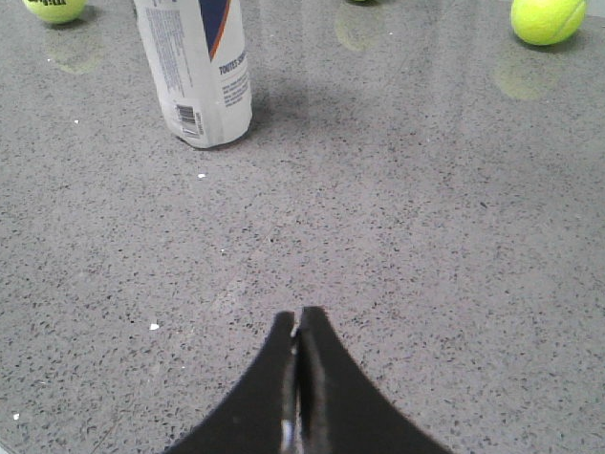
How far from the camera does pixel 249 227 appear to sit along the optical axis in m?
0.329

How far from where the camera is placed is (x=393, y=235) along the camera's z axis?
0.320 m

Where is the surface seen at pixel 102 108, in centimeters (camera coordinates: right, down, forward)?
(-18.4, -11.0, 43.4)

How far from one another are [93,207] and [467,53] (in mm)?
387

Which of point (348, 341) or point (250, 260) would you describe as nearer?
point (348, 341)

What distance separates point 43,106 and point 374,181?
1.037ft

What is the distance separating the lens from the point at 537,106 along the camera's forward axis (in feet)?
1.364

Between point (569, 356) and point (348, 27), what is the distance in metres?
0.413

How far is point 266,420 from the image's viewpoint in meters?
0.070

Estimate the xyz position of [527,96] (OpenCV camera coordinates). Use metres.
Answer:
(0.203, -0.118, 0.428)

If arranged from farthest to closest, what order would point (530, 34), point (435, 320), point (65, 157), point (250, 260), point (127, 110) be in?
1. point (530, 34)
2. point (127, 110)
3. point (65, 157)
4. point (250, 260)
5. point (435, 320)

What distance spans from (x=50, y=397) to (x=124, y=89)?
0.304 metres

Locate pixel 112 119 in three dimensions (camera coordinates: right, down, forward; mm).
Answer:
(-170, -96, 420)

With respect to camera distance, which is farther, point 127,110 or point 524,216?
point 127,110

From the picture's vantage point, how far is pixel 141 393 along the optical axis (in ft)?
0.825

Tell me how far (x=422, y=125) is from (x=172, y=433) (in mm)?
301

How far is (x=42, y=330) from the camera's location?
27.8 centimetres

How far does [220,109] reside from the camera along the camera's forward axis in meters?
0.362

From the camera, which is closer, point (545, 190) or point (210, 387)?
point (210, 387)

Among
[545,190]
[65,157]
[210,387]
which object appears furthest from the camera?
[65,157]

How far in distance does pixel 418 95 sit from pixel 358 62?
0.263 feet

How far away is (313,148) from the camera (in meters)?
0.386

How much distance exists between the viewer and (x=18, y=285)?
301mm
